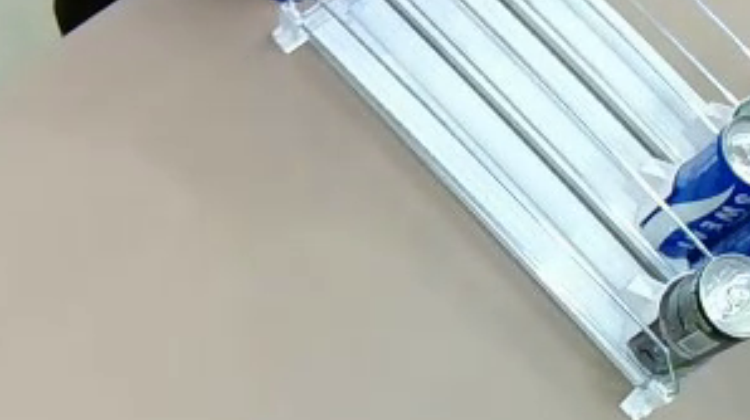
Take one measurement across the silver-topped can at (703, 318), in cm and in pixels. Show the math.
Real size ≈ 5.0 cm
Endpoints: (684, 274), (717, 351)
Apparent size = √((717 − 684)² + (351 − 274)²) = 84 px
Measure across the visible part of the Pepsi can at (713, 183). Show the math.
Real size ≈ 5.0 cm
Endpoints: (692, 159), (743, 218)
Apparent size = √((743 − 692)² + (218 − 159)²) = 78 px
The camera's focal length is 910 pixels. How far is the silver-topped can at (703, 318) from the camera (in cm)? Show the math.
Depth = focal length × real size / apparent size = 910 × 5.0 / 84 = 54.2 cm
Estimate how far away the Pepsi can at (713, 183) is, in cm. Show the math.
Depth = focal length × real size / apparent size = 910 × 5.0 / 78 = 58.3 cm
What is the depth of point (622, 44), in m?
0.700
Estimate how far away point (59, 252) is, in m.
0.555
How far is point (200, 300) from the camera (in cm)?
57.1
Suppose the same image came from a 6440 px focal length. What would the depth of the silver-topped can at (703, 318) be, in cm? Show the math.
Depth = focal length × real size / apparent size = 6440 × 5.0 / 84 = 383.3 cm
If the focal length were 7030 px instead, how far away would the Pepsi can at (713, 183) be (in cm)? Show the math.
Depth = focal length × real size / apparent size = 7030 × 5.0 / 78 = 450.6 cm
